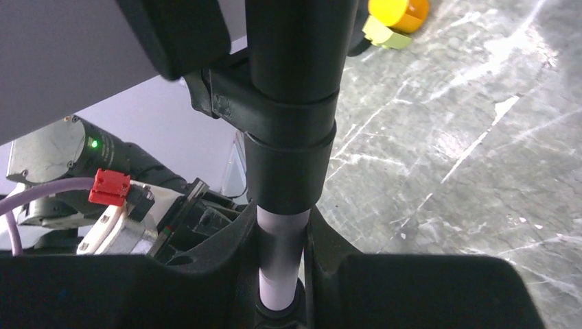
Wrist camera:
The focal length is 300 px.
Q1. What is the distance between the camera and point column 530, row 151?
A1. Roughly 22.6cm.

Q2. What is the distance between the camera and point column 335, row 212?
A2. Roughly 44.3cm.

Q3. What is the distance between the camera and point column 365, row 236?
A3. Roughly 38.5cm.

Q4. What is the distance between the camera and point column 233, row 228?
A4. Roughly 9.7cm.

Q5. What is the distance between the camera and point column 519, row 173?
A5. Roughly 23.2cm.

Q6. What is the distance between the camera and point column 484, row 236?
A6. Roughly 25.4cm.

